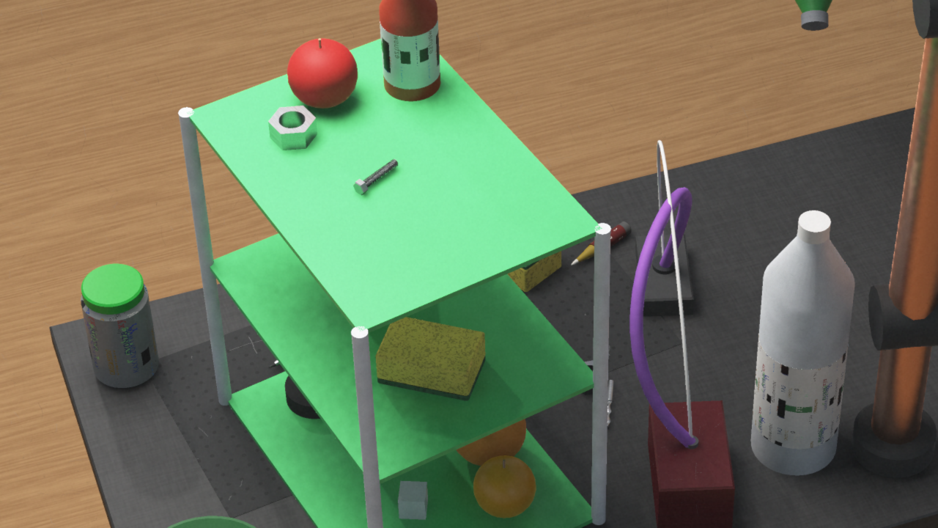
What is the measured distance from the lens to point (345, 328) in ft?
7.878

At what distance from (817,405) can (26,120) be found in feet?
6.733

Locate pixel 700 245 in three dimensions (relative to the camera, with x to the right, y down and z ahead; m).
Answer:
(0.259, -0.021, 2.768)

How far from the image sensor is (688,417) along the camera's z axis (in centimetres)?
244.2

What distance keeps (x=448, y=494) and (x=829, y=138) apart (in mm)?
704

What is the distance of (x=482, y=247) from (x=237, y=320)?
579mm

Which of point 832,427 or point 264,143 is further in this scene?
point 832,427

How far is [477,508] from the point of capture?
2487 mm

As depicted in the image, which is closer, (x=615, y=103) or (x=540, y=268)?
(x=540, y=268)

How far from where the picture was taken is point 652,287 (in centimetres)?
268.3

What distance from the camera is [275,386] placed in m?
2.618

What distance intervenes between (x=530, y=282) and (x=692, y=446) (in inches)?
13.42

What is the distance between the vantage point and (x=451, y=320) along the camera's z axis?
2.405 metres

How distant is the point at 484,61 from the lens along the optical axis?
13.867 ft

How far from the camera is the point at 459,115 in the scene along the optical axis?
7.629ft

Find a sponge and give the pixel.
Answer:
[431, 358]

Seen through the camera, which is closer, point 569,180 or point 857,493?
point 857,493

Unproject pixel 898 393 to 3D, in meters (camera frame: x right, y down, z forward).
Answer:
(0.425, 0.128, 2.446)

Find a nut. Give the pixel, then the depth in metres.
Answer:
(289, 121), 2.313 metres
